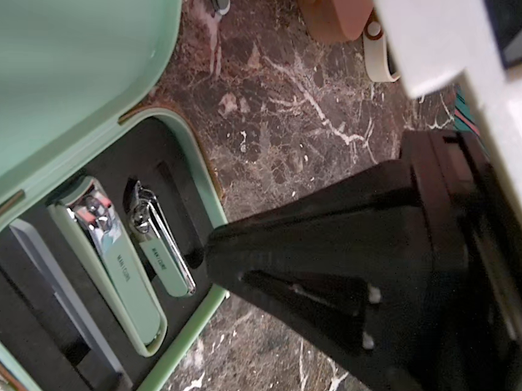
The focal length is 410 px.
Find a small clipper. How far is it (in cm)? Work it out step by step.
Position in the image: (155, 238)
Edge pixels: (132, 189), (182, 296)
Size in pixels = √((182 − 132)² + (296 − 189)²) = 118 px
True size ≈ 5.6 cm
Depth = focal length × true size / size in pixels = 410 × 5.6 / 118 = 19.5 cm
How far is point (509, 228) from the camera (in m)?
0.118
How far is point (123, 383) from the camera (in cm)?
9.1
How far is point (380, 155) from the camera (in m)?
0.449
